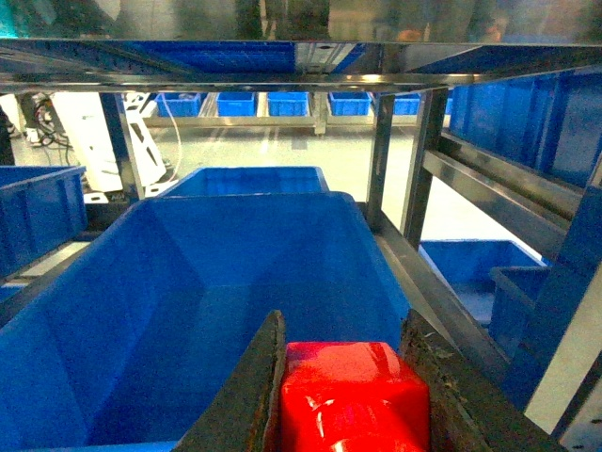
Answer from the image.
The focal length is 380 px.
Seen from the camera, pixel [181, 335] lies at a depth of 54.4 cm.
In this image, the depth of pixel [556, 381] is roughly 30.8 cm.
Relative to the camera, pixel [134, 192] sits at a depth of 102.5 cm.
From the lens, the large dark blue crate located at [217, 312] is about 59.3 cm away.
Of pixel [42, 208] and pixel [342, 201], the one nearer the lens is pixel [342, 201].
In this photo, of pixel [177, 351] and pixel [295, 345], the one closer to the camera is pixel [295, 345].
